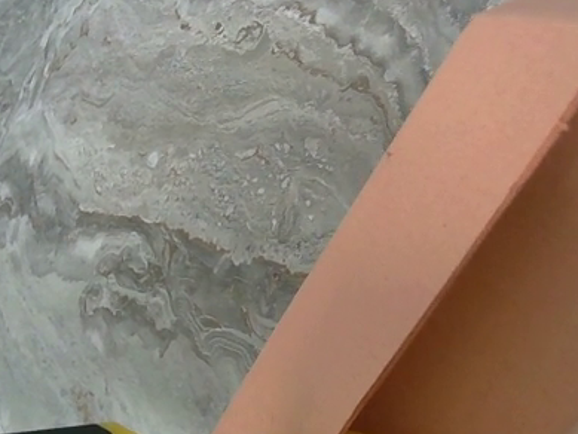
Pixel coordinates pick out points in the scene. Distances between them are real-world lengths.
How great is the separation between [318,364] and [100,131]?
35.0 centimetres

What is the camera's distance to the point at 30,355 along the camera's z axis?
411 millimetres

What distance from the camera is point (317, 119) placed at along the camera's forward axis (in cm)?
26.2

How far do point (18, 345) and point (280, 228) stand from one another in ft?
0.89

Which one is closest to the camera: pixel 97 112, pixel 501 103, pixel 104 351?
pixel 501 103

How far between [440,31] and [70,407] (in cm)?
30.4

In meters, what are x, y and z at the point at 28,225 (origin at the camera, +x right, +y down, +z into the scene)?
(-0.203, 0.007, 0.452)

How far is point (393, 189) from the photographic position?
88mm

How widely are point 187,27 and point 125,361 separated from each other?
200mm

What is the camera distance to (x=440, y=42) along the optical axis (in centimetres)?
22.6

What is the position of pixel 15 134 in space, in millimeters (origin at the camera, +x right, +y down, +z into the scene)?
(-239, -72, 510)

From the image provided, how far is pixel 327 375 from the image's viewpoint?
8.6 cm

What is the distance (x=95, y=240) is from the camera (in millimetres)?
377

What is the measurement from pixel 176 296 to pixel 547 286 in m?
0.25

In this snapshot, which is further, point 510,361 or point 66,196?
point 66,196

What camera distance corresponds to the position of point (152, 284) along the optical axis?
0.32 meters

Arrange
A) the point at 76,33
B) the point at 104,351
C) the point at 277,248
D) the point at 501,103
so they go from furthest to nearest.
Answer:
the point at 76,33 > the point at 104,351 > the point at 277,248 > the point at 501,103

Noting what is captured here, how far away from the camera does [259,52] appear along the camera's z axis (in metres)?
0.30

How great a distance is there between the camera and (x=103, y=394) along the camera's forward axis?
0.34 meters

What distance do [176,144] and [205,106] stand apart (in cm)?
3.0

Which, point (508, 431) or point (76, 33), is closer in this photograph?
point (508, 431)

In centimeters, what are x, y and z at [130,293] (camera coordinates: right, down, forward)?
(-9.3, 4.5, 33.8)

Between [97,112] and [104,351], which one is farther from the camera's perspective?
[97,112]
